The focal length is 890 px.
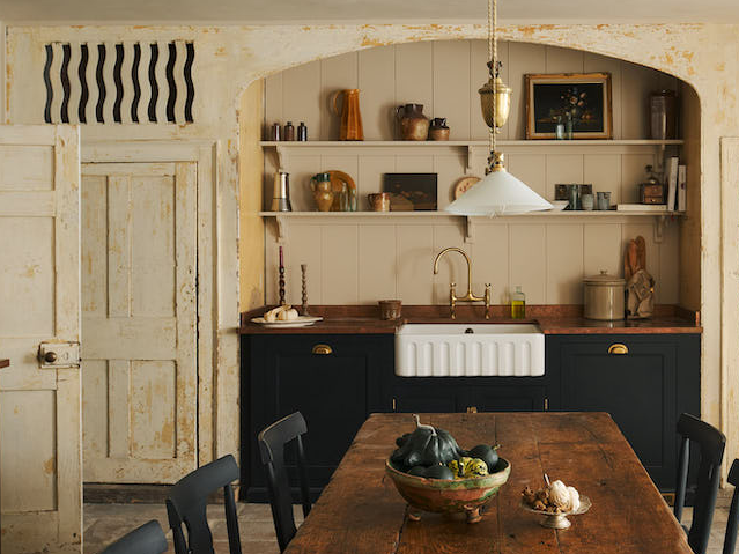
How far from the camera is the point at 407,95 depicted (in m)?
5.91

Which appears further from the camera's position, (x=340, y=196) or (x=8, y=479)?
(x=340, y=196)

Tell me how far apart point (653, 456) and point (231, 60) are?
3.44 metres

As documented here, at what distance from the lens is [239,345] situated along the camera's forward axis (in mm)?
5459

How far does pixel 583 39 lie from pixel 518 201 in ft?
9.29

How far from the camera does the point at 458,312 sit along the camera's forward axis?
5842 millimetres

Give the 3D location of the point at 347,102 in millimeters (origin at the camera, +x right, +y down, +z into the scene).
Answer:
(-132, -1129, 5802)

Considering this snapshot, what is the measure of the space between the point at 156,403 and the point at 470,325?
76.3 inches

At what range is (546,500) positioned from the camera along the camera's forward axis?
2340 mm

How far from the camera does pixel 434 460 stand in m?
2.35

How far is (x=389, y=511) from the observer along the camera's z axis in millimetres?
2478

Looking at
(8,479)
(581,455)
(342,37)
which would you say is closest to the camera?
(581,455)

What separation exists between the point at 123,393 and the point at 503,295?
2.43 m

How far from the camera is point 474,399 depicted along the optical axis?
17.0 ft

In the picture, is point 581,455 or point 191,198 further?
point 191,198

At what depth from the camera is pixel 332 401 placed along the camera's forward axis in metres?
5.32

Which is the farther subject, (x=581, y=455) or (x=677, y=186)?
(x=677, y=186)

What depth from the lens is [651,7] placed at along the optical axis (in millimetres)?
4818

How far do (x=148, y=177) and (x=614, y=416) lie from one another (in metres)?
3.10

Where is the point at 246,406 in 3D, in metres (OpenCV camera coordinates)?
(-0.72, 0.77, 5.47)

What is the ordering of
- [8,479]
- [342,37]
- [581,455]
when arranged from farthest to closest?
[342,37], [8,479], [581,455]

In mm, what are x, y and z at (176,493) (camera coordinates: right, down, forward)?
(-490, 557, 2397)

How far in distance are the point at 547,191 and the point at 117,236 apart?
2.69 metres
